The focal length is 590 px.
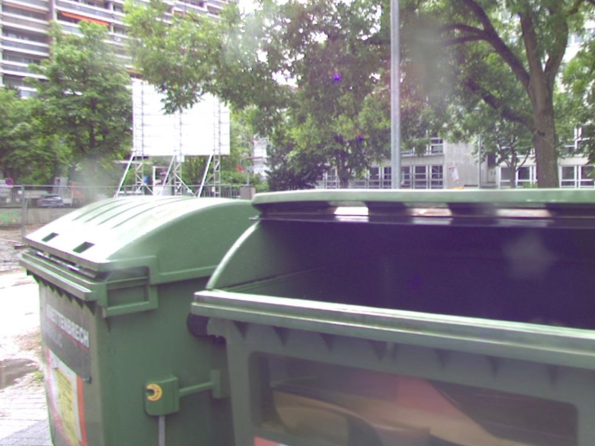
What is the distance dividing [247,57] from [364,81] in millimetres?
4213

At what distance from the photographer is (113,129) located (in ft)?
114

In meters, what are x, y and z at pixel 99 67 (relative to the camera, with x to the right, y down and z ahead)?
(-11.05, -8.62, 34.95)

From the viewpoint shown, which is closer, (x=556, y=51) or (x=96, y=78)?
(x=556, y=51)

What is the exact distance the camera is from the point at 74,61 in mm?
36426

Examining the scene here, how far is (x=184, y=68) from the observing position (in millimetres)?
9435

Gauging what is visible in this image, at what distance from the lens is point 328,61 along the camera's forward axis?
9.90 meters

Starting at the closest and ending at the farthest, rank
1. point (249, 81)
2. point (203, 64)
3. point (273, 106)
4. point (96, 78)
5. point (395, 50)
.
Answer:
point (395, 50)
point (203, 64)
point (249, 81)
point (273, 106)
point (96, 78)

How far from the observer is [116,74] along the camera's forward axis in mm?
34707

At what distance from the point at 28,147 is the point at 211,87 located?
164 feet

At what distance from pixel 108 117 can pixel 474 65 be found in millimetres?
26066

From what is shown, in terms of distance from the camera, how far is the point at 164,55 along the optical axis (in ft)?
31.6

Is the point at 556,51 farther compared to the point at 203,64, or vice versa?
the point at 556,51

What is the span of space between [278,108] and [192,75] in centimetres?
531

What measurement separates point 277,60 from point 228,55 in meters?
0.82

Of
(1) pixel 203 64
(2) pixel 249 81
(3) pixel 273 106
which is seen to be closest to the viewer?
(1) pixel 203 64

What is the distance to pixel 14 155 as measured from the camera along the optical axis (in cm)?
5541

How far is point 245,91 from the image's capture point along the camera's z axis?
11.3 meters

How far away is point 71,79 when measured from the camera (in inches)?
1334

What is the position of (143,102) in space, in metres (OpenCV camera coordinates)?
(-7.31, -5.70, 29.58)

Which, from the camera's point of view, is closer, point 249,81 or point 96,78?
point 249,81

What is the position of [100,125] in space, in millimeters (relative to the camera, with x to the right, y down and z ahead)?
(-11585, -5700, 37026)

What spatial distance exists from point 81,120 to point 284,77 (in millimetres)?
25110
